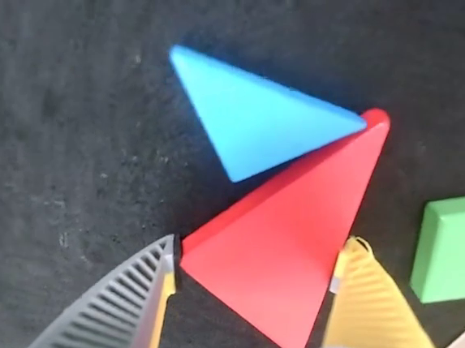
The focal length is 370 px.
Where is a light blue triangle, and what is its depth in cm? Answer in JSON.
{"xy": [260, 122], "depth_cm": 8.2}
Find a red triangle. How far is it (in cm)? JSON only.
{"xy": [277, 242], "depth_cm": 10.2}
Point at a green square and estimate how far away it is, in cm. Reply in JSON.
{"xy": [444, 251], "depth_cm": 10.2}
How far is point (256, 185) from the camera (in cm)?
10.0
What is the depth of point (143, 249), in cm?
10.8
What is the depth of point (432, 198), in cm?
10.2
